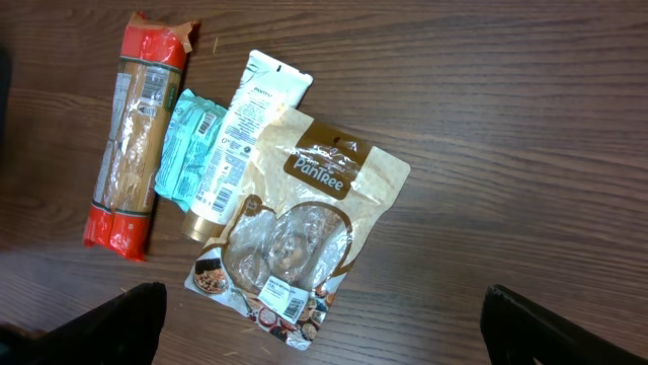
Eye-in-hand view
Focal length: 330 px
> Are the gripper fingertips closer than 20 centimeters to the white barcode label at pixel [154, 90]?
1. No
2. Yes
1.
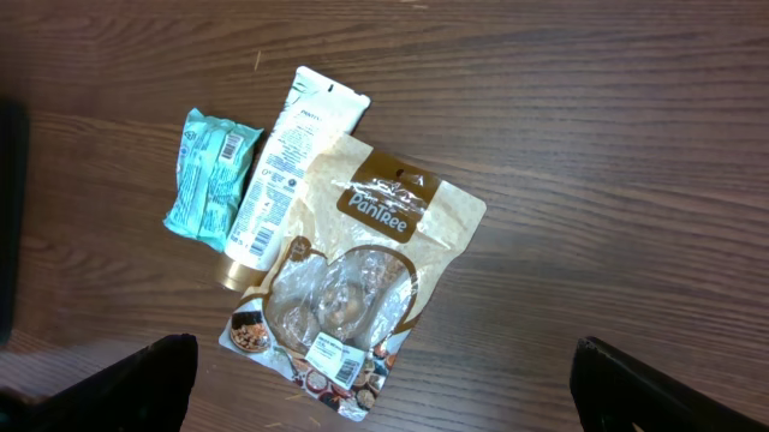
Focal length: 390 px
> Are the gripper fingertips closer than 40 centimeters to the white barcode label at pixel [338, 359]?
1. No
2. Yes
2.
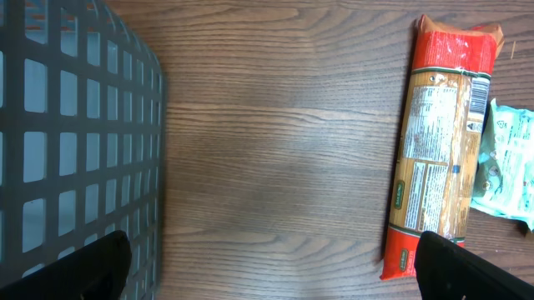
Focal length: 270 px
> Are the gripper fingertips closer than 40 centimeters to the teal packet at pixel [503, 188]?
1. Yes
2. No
1.
